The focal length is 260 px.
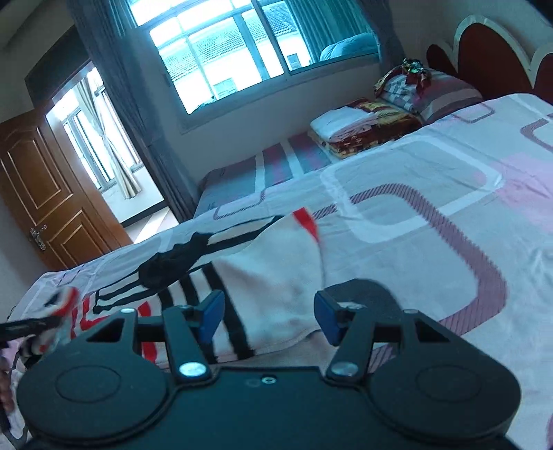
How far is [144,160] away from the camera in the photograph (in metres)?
1.66

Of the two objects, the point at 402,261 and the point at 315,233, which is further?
the point at 315,233

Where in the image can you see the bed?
(449,193)

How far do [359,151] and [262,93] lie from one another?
919mm

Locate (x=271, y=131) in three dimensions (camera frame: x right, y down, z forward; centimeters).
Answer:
(-1.7, -77.5, 177.9)

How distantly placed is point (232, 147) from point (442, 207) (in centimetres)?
174.7

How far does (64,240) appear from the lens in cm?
151.9

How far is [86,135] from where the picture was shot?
276.8 cm

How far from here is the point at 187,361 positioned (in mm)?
61

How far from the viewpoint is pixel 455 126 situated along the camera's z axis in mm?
404

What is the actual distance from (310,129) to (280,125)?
0.23 m

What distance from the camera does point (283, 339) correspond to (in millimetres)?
222

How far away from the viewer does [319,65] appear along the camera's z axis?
1.56 meters

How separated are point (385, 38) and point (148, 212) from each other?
11.445 feet

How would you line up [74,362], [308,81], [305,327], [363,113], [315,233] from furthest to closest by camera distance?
[308,81], [363,113], [315,233], [305,327], [74,362]

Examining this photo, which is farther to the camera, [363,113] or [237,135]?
[237,135]

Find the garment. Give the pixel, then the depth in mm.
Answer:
(276, 277), 281 mm

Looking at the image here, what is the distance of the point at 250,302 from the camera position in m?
0.27

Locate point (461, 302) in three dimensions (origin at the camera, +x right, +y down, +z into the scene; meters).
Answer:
(0.165, 0.057, 0.176)
